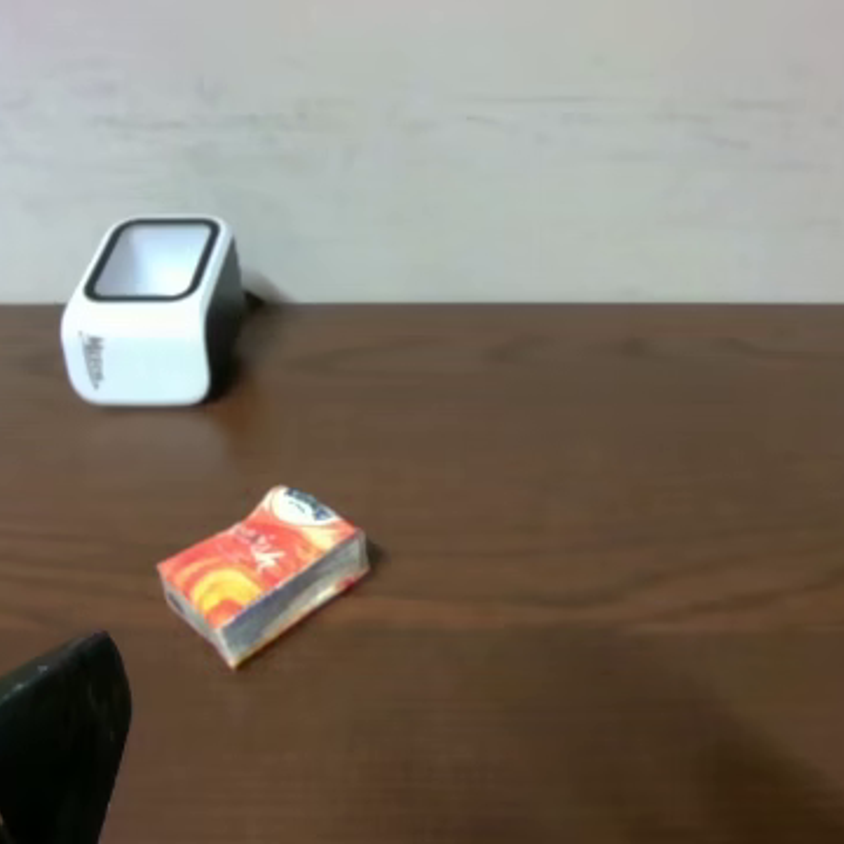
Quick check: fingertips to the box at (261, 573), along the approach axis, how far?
17.7 cm
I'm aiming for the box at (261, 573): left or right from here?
Left
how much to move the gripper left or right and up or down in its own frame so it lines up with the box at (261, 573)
Left by 9.5 cm and down by 11.0 cm
